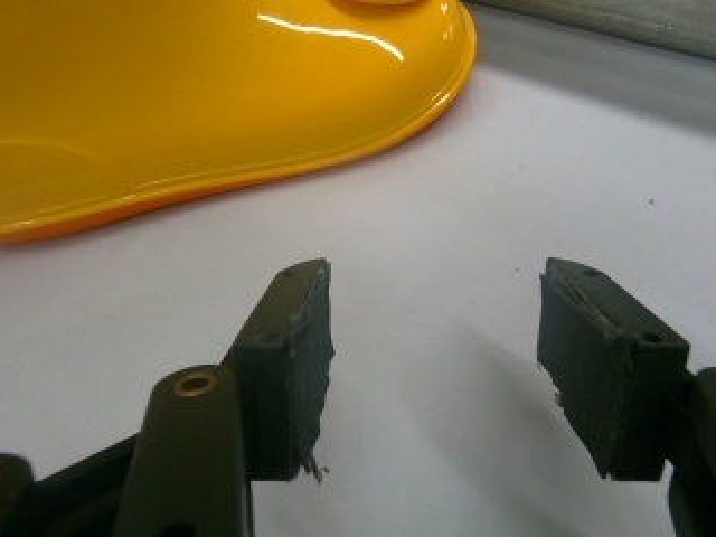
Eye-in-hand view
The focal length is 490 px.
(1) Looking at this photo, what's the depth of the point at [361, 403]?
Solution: 0.125 m.
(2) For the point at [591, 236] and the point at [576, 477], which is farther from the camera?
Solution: The point at [591, 236].
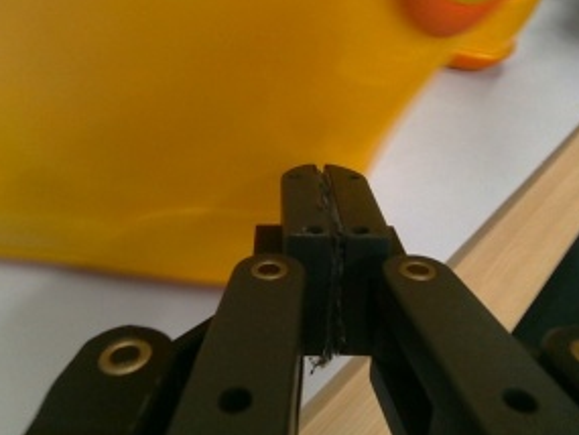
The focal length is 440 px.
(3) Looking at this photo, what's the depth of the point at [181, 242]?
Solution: 0.160 m.
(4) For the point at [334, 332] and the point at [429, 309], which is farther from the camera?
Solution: The point at [334, 332].
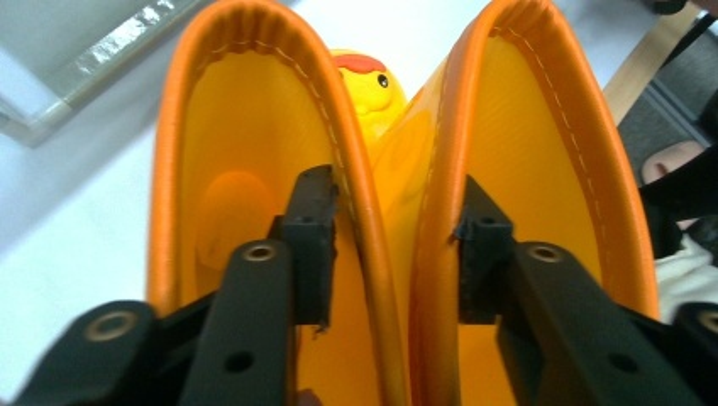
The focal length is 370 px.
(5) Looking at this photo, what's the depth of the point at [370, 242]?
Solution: 0.092 m.
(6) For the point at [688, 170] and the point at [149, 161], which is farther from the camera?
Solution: The point at [688, 170].
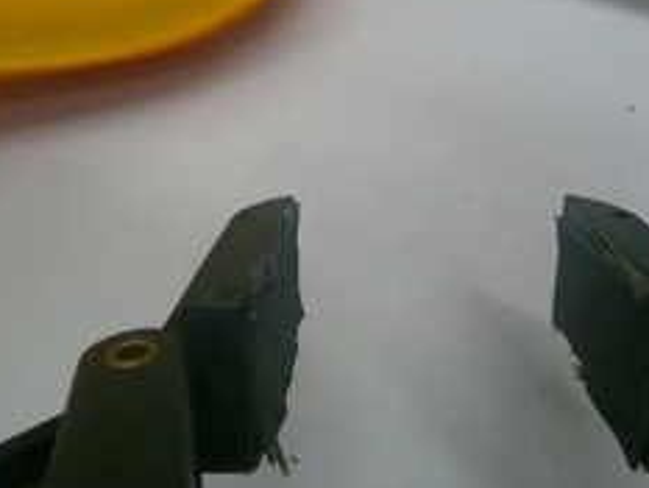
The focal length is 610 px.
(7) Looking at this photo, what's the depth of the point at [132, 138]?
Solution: 0.176 m.
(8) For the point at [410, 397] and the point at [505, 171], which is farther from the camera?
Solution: The point at [505, 171].
